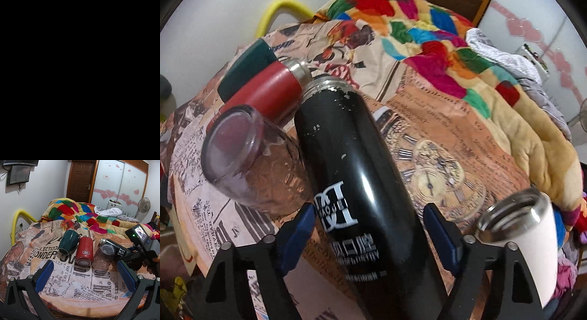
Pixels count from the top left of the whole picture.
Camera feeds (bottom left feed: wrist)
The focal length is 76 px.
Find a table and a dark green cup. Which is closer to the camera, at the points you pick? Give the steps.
Table: pixel (73, 299), depth ≈ 16.9 cm
Dark green cup: pixel (69, 242), depth ≈ 27.3 cm
Comparison: 16.9 < 27.3
Closer to the camera: table
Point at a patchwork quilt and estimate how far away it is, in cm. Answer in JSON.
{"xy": [85, 215], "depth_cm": 84.0}
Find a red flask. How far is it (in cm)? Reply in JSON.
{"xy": [84, 251], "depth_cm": 24.9}
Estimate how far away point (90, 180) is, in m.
2.013
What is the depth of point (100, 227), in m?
0.681
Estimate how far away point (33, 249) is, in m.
0.345
